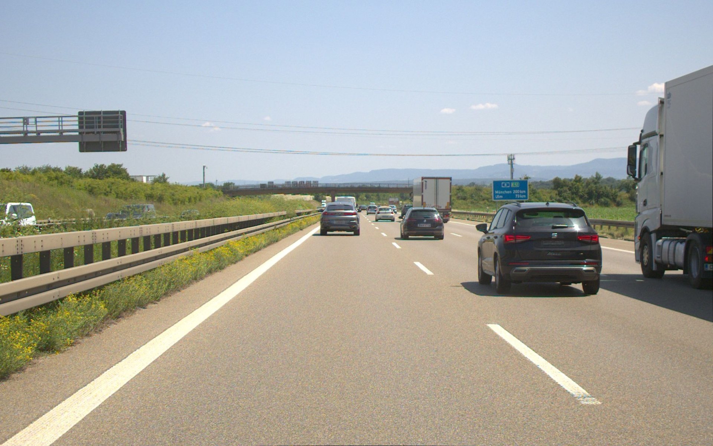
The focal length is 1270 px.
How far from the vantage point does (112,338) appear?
580 inches

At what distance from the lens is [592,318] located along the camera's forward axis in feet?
59.4

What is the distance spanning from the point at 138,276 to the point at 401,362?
713cm

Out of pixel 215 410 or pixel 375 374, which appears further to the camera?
pixel 375 374

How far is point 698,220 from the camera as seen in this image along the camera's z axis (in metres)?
24.0

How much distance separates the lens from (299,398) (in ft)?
33.8

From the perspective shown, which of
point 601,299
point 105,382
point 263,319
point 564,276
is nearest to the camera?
point 105,382

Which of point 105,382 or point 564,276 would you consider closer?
point 105,382

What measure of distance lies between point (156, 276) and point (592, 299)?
7.43 metres

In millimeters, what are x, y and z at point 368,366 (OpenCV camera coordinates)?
(143, 1413, 12252)

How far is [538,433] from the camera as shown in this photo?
880 centimetres

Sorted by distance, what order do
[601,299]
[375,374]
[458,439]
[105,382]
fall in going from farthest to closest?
[601,299]
[375,374]
[105,382]
[458,439]

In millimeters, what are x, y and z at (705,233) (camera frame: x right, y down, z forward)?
(6948, 299, 25165)

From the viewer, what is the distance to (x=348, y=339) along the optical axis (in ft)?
48.9

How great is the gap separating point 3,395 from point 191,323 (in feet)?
20.7

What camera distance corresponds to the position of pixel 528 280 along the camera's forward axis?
790 inches

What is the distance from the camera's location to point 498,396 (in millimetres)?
10409

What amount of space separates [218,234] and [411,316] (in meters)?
16.6

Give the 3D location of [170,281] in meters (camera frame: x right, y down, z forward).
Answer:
(-2.91, 1.00, 20.17)

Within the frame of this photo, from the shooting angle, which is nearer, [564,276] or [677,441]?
[677,441]

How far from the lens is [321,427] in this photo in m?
8.95

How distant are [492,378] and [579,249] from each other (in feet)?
28.3

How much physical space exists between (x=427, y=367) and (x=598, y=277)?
808 cm
